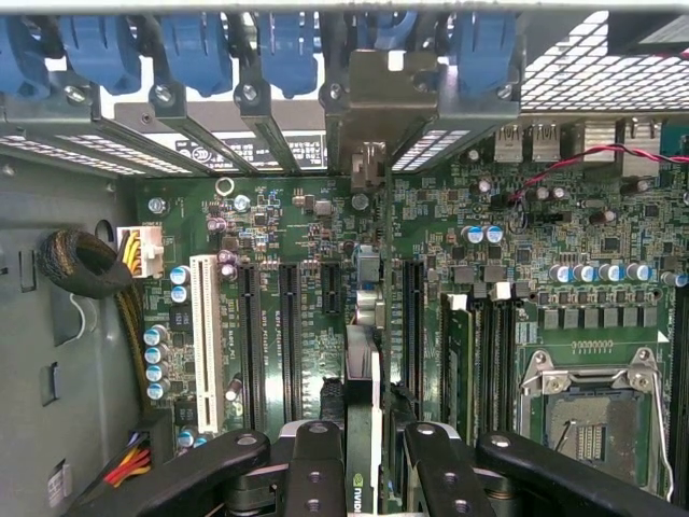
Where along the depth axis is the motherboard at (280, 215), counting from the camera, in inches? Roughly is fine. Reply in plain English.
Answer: The motherboard at (280, 215) lies at roughly 8 in from the camera.
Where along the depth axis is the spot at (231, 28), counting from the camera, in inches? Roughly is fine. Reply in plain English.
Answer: The spot at (231, 28) lies at roughly 4 in from the camera.
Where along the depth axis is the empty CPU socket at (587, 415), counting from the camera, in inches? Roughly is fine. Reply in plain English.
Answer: The empty CPU socket at (587, 415) lies at roughly 9 in from the camera.
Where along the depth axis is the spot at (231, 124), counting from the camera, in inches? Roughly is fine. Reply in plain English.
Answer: The spot at (231, 124) lies at roughly 5 in from the camera.
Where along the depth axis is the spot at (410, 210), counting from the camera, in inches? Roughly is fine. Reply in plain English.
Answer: The spot at (410, 210) lies at roughly 8 in from the camera.
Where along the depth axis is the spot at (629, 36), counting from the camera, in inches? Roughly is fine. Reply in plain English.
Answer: The spot at (629, 36) lies at roughly 3 in from the camera.
